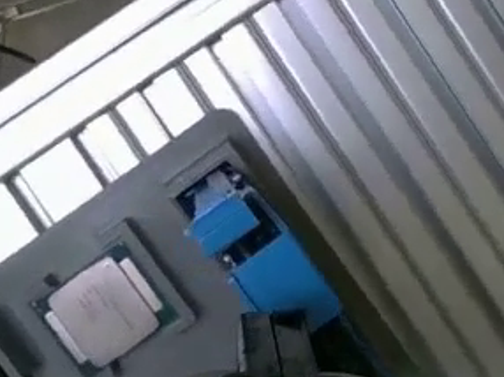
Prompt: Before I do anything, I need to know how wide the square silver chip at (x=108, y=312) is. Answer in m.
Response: 0.047 meters.

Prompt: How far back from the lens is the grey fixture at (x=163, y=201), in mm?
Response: 339 millimeters.

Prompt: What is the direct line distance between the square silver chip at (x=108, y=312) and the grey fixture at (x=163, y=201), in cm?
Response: 5.8 centimeters.

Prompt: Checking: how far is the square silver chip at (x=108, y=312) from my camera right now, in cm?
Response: 32.8 centimeters.

